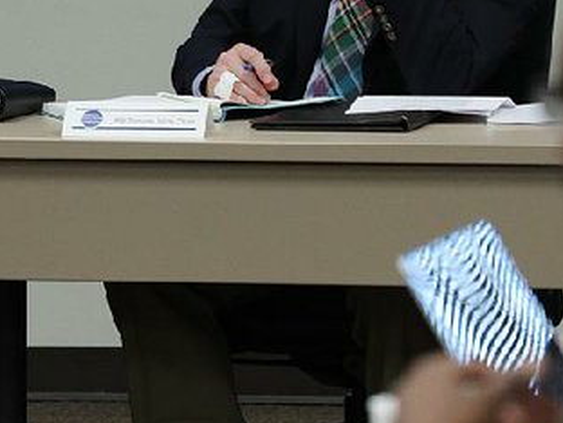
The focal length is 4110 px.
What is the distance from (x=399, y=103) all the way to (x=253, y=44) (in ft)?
3.82

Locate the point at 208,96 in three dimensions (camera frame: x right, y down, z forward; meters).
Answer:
(-0.14, -0.22, 7.89)

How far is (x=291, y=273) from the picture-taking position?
6714 mm

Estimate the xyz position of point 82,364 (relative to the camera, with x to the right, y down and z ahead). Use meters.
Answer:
(-0.50, 0.38, 10.32)

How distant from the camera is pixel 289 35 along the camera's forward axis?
8159mm

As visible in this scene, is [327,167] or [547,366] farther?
[327,167]

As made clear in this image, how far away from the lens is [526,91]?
7.99m

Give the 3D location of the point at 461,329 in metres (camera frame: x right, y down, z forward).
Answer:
(0.15, 0.10, 3.52)

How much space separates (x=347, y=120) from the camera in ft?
22.5

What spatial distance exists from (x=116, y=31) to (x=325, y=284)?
3348mm

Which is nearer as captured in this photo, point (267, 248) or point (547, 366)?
point (547, 366)

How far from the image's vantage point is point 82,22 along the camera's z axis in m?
10.2

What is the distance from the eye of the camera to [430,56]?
7.74 m

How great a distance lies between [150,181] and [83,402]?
350cm

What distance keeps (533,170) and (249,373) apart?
3628 millimetres

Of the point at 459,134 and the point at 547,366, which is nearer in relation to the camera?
the point at 547,366

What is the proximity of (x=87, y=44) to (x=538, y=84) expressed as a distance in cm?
251

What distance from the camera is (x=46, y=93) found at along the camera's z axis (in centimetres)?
777

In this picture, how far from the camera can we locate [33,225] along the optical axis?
22.5 ft

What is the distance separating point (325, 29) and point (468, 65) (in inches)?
16.9

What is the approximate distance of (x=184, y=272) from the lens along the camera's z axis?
677 centimetres
